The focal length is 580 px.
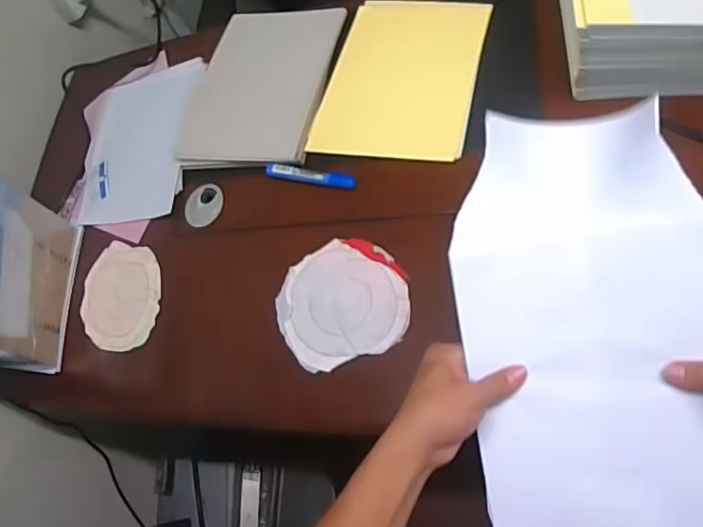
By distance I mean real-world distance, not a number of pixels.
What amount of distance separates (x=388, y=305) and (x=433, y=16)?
0.445 metres

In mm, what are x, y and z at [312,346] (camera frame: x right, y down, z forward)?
(-49, 100, 705)

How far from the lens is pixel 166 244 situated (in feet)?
2.810

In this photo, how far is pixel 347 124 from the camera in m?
0.792

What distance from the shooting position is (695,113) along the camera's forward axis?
0.641 m

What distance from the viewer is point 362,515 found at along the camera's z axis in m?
0.398

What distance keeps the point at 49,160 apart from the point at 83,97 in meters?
0.141

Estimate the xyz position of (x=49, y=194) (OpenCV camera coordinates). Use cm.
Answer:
(-57.1, -11.8, 96.6)

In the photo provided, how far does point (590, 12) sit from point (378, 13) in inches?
15.37

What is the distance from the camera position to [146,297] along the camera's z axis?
0.813 meters

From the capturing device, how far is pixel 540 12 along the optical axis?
0.764 meters

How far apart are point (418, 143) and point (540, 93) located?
0.180 meters

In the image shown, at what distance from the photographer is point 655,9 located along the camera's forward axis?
0.534 metres

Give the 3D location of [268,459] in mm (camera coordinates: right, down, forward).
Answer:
(-170, 360, 1043)

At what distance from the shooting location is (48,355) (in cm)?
82.5

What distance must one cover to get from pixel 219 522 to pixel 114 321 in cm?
48.0

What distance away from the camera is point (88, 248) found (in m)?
0.906
